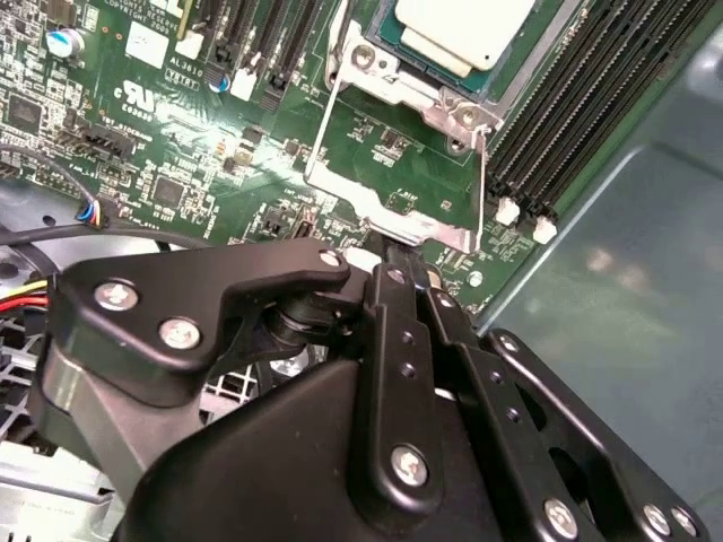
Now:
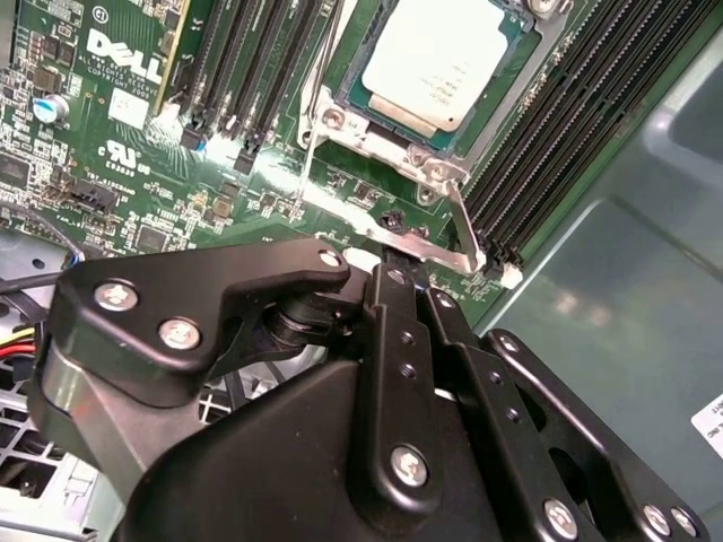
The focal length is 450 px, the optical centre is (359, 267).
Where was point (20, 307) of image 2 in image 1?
[31, 260]
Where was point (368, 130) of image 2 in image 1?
[399, 69]
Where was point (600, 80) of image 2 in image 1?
[644, 16]
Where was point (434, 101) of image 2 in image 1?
[470, 35]
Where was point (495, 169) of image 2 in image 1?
[529, 116]
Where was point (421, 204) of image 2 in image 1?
[451, 154]
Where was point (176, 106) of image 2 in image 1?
[199, 37]
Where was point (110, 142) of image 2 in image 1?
[126, 83]
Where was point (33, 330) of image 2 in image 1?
[45, 283]
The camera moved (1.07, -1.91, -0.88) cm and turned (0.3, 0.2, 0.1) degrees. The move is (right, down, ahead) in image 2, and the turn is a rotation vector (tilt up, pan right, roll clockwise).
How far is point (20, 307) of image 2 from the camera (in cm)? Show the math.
In image 1: (31, 260)
Lens distortion: small
Without the rotation = (31, 260) rotated by (-0.3, -0.2, -0.1) degrees = (29, 263)
Disparity in y = 263 - 307 = -44 px
Pixels from centre = 263 - 267 = -4 px
Depth = (focal length · move down - pixels from centre · move ahead) / disparity = (450 · (-1.91) - (-4) · (-0.88)) / (-44) = (-859.5 - 3.52) / (-44) = -863.02 / (-44) = 19.6 cm
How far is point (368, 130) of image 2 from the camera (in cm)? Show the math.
In image 1: (399, 69)
Lens distortion: small
Without the rotation = (399, 69) rotated by (-0.3, -0.2, -0.1) degrees = (397, 72)
Disparity in y = 72 - 130 = -58 px
Pixels from centre = 72 - 267 = -195 px
Depth = (focal length · move down - pixels from centre · move ahead) / disparity = (450 · (-1.91) - (-195) · (-0.88)) / (-58) = (-859.5 - 171.6) / (-58) = -1031.1 / (-58) = 17.8 cm
